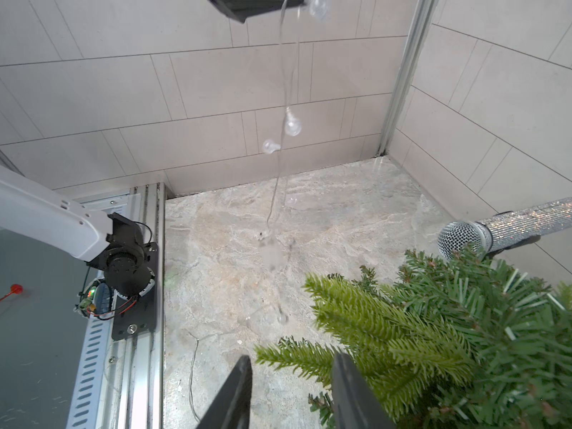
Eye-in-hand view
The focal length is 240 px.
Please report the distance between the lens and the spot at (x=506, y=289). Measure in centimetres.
Approx. 16.6 centimetres.

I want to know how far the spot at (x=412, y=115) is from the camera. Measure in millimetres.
Approx. 726 millimetres.

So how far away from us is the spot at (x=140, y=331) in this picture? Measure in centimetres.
Approx. 43.6 centimetres.

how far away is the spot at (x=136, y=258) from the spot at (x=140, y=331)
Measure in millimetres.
Approx. 126 millimetres.

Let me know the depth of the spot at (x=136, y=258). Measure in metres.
Approx. 0.432 metres.

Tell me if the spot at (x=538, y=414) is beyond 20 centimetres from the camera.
No.

